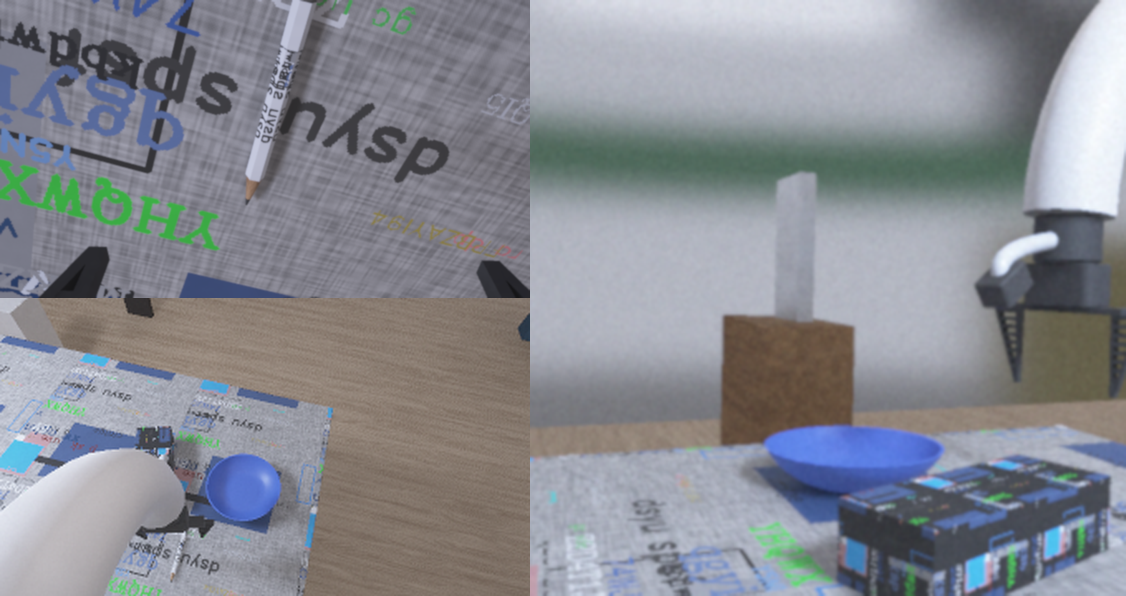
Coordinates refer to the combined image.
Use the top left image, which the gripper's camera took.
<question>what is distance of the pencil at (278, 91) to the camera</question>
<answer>0.183m</answer>
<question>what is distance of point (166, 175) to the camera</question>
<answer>0.217m</answer>
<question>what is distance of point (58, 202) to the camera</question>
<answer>0.228m</answer>
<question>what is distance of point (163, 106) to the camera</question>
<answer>0.196m</answer>
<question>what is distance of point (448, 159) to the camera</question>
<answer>0.210m</answer>
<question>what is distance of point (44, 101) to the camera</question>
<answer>0.196m</answer>
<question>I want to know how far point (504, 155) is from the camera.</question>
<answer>0.209m</answer>
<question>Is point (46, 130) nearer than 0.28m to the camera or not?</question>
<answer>yes</answer>
